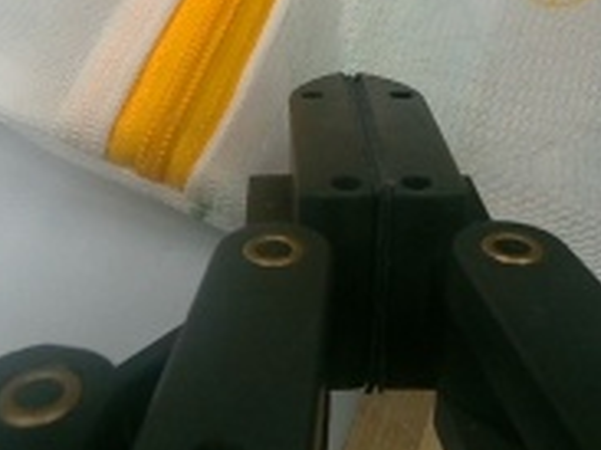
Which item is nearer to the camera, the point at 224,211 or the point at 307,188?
the point at 307,188

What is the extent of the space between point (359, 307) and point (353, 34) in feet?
0.17

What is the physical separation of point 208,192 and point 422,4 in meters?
0.05

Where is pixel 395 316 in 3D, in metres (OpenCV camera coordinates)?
(0.011, 0.010, 0.084)

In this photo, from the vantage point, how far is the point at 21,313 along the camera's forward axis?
0.348 feet

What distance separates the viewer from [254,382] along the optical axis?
0.06m

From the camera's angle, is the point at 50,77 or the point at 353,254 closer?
the point at 353,254

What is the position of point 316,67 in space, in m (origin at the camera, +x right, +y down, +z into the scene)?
(0.003, -0.026, 0.115)

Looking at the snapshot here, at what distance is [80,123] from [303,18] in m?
0.04

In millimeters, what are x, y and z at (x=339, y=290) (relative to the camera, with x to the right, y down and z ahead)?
(5, 7, 82)

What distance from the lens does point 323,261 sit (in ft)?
0.24

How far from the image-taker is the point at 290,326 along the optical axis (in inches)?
2.54

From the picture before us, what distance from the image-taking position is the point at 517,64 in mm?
115

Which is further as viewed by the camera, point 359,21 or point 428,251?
point 359,21

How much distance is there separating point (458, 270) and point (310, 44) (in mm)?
55

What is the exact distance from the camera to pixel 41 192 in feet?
0.37

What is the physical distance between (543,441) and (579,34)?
0.271 feet

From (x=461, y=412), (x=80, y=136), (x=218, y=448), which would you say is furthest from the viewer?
(x=80, y=136)

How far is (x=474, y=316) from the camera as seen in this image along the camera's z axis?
6.9cm

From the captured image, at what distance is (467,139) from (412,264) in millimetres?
38

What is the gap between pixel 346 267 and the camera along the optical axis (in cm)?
8.2

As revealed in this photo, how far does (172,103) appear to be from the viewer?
4.14 inches

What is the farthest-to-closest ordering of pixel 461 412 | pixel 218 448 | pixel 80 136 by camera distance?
pixel 80 136 > pixel 461 412 > pixel 218 448
